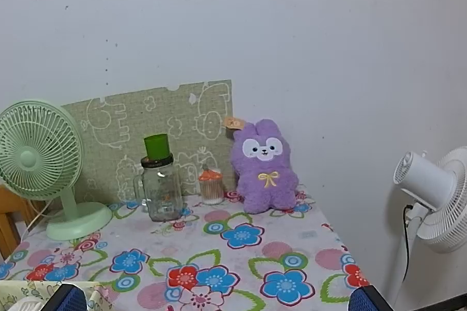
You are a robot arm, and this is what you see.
Query: If the green fan at x=34, y=143 were dragged vertically to the bottom of the photo, would the bottom-right quarter contain it?
Result: no
Query: If someone behind the camera can't find the purple plush, should I say check to the left or right of the green fan at x=34, y=143?
Result: right
